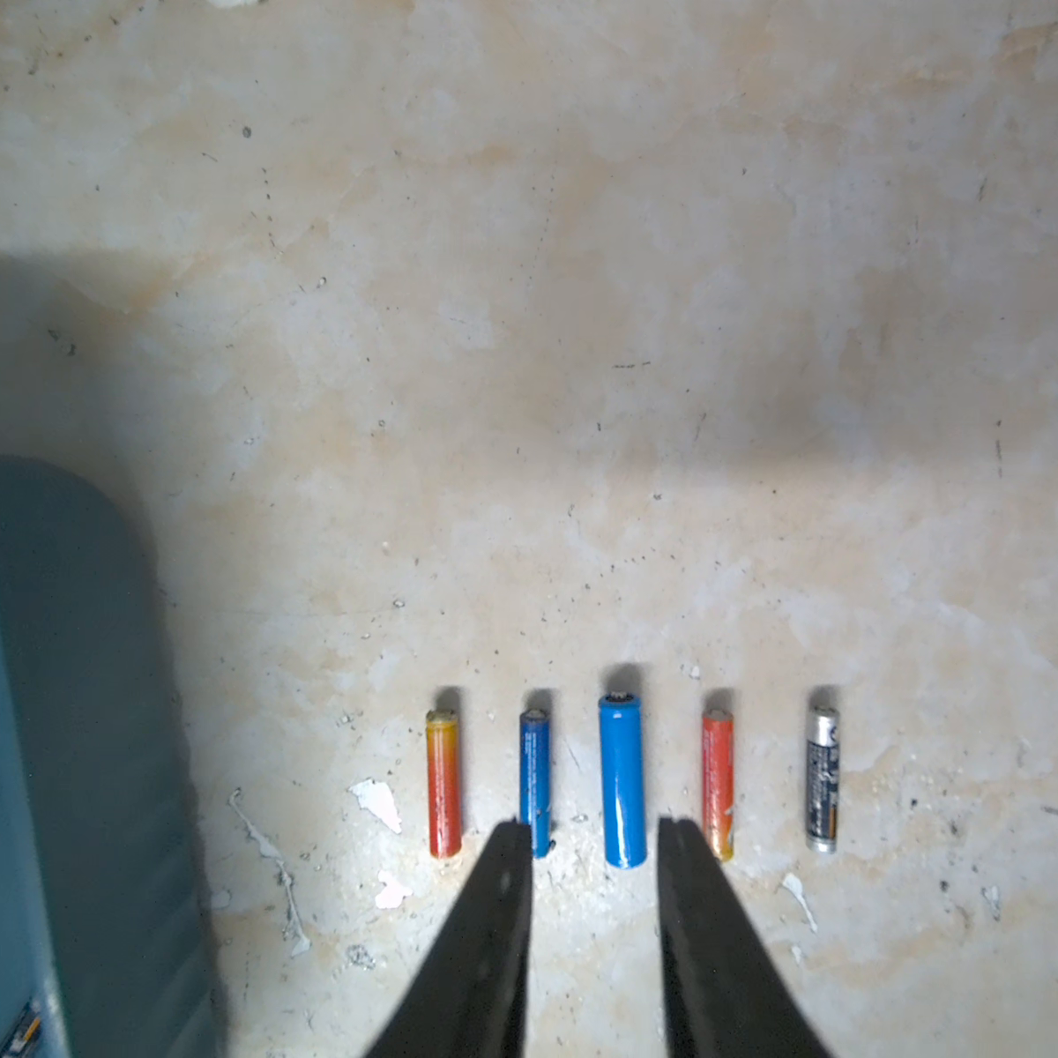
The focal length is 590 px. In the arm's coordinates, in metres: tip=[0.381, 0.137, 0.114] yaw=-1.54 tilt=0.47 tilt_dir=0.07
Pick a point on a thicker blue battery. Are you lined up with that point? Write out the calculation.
Thicker blue battery: at (618, 707)
Spot straight below the gripper: (575, 685)
Gap right in the image ≈ 0.014 m
Gap up in the image ≈ -0.003 m
Image right, in the arm's axes = (cos(yaw), sin(yaw)) = (cos(-1.54), sin(-1.54)) = (0.031, -1.000)
Image up, in the arm's axes = (-sin(yaw), cos(yaw)) = (1.000, 0.031)
Move = gap right × image right + gap up × image up = 0.014 × (0.031, -1.000) + (-0.003) × (1.000, 0.031) = (-0.003, -0.014) m
Target = tip + move = (0.381, 0.137) + (-0.003, -0.014) = (0.378, 0.123) m
Distance to move = √((-0.003)² + (-0.014)²) = 0.014 m
Lined up (within 0.02 m)? 0.014 < 0.02, so yes
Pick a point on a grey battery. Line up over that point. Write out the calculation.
Grey battery: at (824, 711)
Spot straight below the gripper: (575, 685)
Gap right in the image ≈ 0.080 m
Gap up in the image ≈ -0.006 m
Image right, in the arm's axes = (cos(yaw), sin(yaw)) = (cos(-1.54), sin(-1.54)) = (0.031, -1.000)
Image up, in the arm's axes = (-sin(yaw), cos(yaw)) = (1.000, 0.031)
Move = gap right × image right + gap up × image up = 0.080 × (0.031, -1.000) + (-0.006) × (1.000, 0.031) = (-0.004, -0.080) m
Target = tip + move = (0.381, 0.137) + (-0.004, -0.080) = (0.377, 0.057) m
Distance to move = √((-0.004)² + (-0.080)²) = 0.080 m
Already lined up (within 0.02 m)? 0.080 ≥ 0.02, so no
